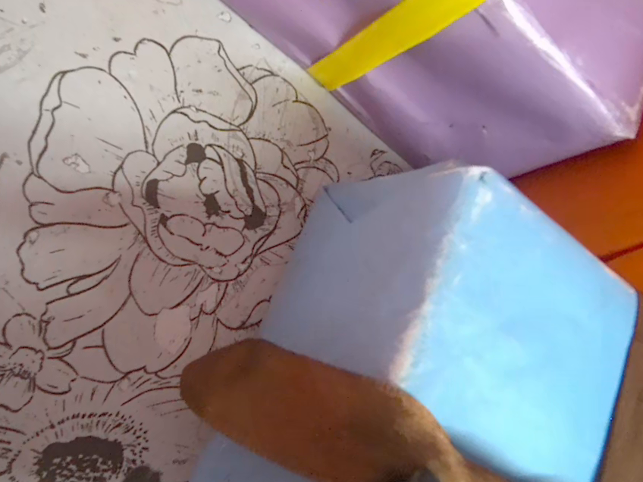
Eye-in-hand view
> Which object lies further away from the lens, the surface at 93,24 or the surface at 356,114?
surface at 356,114
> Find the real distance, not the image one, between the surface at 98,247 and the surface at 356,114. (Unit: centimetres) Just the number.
10
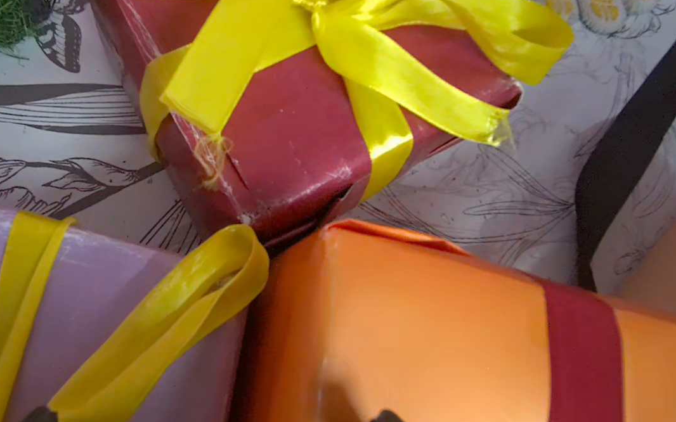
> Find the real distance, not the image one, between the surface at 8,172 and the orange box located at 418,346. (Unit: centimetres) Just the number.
19
